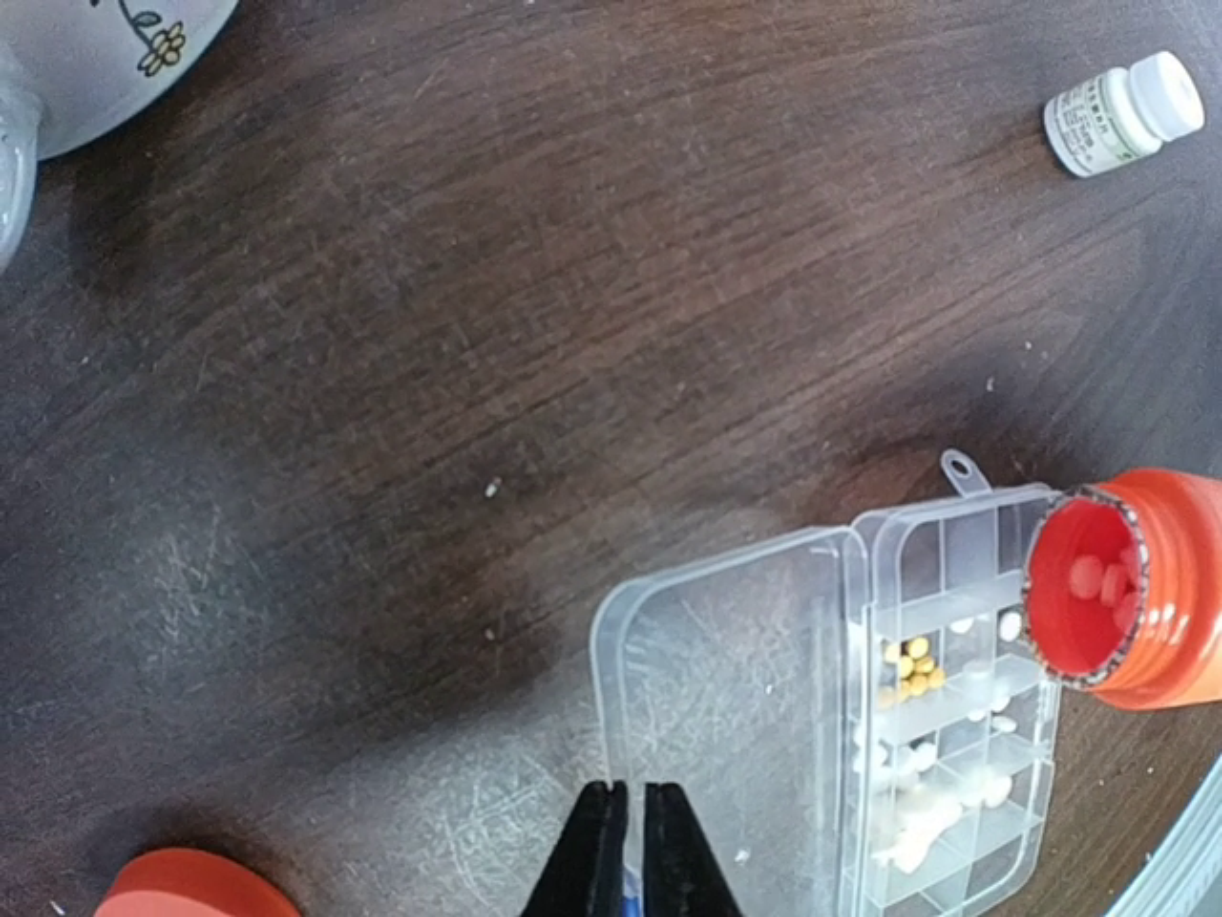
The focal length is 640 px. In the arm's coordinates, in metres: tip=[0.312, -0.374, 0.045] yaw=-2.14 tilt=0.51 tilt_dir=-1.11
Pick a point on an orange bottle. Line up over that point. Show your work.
Orange bottle: pixel (1131, 631)
Spot straight below the gripper: (588, 733)
Gap right in the picture ~ 0.085 m
Gap up in the picture ~ 0.026 m
Picture right, in the arm's axes = (cos(yaw), sin(yaw)) = (cos(-2.14), sin(-2.14)) = (-0.539, -0.842)
Picture up, in the arm's axes = (-sin(yaw), cos(yaw)) = (0.842, -0.539)
Move = gap right * picture right + gap up * picture up = 0.085 * (-0.539, -0.842) + 0.026 * (0.842, -0.539) = (-0.024, -0.086) m
Goal = tip + move = (0.312, -0.374) + (-0.024, -0.086) = (0.288, -0.460) m
Distance to move = sqrt((-0.024)**2 + (-0.086)**2) = 0.089 m
Lined up already (within 0.02 m)? 0.089 >= 0.02, so no
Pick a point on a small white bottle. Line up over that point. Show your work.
Small white bottle: pixel (1110, 123)
Spot straight below the gripper: (588, 733)
Gap right in the picture ~ 0.149 m
Gap up in the picture ~ 0.161 m
Picture right, in the arm's axes = (cos(yaw), sin(yaw)) = (cos(-2.14), sin(-2.14)) = (-0.539, -0.842)
Picture up, in the arm's axes = (-sin(yaw), cos(yaw)) = (0.842, -0.539)
Move = gap right * picture right + gap up * picture up = 0.149 * (-0.539, -0.842) + 0.161 * (0.842, -0.539) = (0.055, -0.212) m
Goal = tip + move = (0.312, -0.374) + (0.055, -0.212) = (0.367, -0.586) m
Distance to move = sqrt(0.055**2 + (-0.212)**2) = 0.219 m
Lined up already (within 0.02 m)? 0.219 >= 0.02, so no
